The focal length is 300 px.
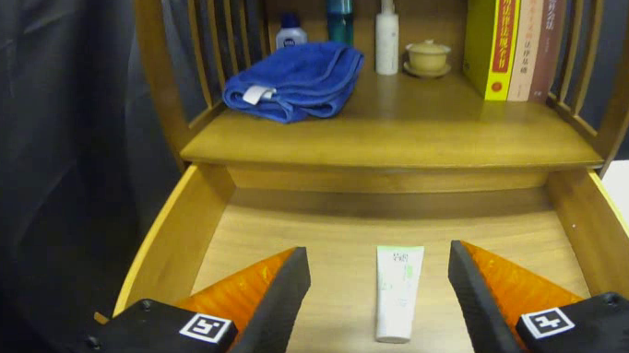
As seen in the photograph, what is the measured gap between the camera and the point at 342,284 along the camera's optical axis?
33.9 cm

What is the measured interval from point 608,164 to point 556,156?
84 mm

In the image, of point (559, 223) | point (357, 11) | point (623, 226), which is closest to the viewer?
point (623, 226)

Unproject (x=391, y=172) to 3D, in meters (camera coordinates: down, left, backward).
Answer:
(-0.004, -0.084, -0.324)

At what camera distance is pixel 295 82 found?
0.404 m

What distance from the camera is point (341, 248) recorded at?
0.375m

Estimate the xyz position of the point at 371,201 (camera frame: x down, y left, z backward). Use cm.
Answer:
(4.2, -8.0, -42.8)

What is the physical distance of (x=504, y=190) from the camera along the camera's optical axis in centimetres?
39.3

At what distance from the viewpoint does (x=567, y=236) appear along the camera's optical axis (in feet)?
0.986

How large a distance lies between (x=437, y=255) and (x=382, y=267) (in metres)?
0.071

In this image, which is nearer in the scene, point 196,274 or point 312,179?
point 196,274

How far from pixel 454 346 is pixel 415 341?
4.2cm

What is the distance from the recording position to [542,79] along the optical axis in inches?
14.63

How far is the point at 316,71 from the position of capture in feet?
1.361

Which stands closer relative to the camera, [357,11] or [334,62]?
[334,62]

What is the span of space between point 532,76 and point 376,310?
467 millimetres

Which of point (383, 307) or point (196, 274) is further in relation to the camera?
point (196, 274)

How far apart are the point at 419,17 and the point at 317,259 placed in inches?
21.38

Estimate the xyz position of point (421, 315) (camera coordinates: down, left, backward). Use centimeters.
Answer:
(18.3, -10.7, -28.9)

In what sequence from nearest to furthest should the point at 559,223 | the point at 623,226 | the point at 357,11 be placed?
the point at 623,226
the point at 559,223
the point at 357,11

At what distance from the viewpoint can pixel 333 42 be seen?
17.90 inches

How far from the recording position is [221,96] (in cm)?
47.4

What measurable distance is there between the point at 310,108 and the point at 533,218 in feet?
1.203
